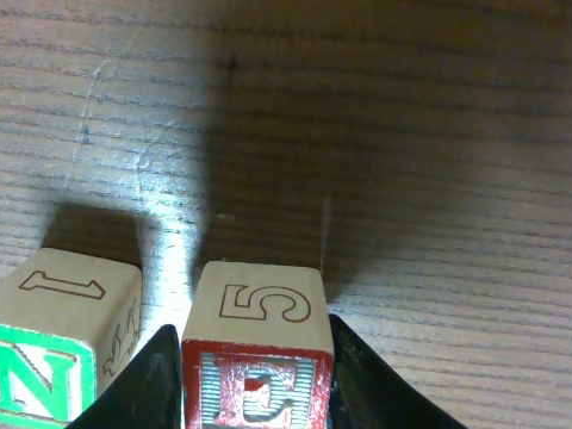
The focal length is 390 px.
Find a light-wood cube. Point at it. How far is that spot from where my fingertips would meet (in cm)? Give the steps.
Where the fingertips would meet: pixel (239, 354), depth ≈ 9.5 cm
Light-wood cube: pixel (256, 344), depth ≈ 7.6 cm
Ahead = object depth − fingertip depth = 7.6 − 9.5 = -1.9 cm
Right of the fingertips ≈ 0.3 cm
Down from the fingertips ≈ -0.9 cm
Straight-line distance = √(ahead² + right² + down²) = √((-1.9)² + 0.3² + (-0.9)²) = 2.1 cm
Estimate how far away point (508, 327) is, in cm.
10.2
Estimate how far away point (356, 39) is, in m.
0.079
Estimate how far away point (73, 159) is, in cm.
9.5
